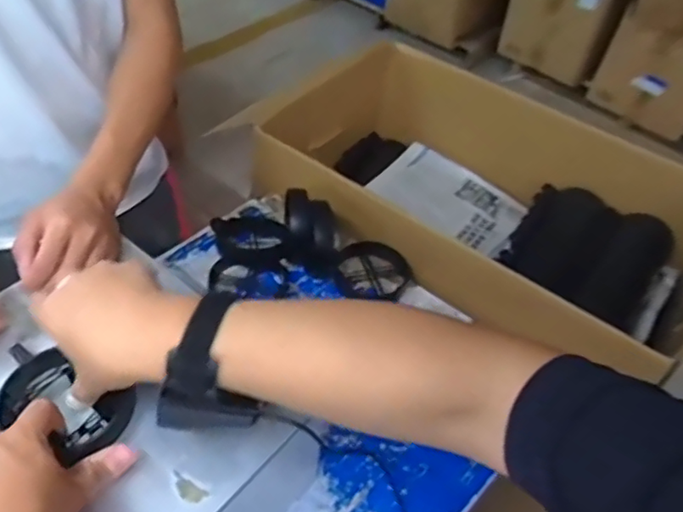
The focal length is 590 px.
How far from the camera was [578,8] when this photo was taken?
7.370 feet

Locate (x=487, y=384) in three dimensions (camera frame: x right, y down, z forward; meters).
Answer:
(0.088, 0.077, 0.360)

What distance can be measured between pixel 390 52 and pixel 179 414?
2.720ft

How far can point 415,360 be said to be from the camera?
14.70 inches

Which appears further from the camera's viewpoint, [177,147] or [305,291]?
[177,147]

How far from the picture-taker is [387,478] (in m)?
0.625

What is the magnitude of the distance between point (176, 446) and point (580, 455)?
0.295m

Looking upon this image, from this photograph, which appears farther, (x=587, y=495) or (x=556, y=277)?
(x=556, y=277)

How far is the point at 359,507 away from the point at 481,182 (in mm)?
721

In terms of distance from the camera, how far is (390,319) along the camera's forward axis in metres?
0.390

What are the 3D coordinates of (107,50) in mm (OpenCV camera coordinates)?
(-277, -243, 696)

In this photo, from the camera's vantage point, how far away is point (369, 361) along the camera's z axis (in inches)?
14.79

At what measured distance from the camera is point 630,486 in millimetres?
317

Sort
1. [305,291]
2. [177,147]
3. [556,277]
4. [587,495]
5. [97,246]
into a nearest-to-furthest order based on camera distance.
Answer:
1. [587,495]
2. [97,246]
3. [305,291]
4. [556,277]
5. [177,147]

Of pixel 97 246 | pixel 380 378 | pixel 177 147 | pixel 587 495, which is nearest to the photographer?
pixel 587 495

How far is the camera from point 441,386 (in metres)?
0.367

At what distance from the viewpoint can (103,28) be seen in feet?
2.214

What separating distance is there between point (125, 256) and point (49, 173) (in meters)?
0.156

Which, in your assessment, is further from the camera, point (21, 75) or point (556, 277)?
point (556, 277)

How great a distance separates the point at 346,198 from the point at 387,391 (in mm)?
479

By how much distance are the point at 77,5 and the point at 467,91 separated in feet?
2.175

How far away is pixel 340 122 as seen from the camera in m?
1.165

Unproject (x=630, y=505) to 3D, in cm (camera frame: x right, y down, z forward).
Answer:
(15.2, 13.1, 31.5)
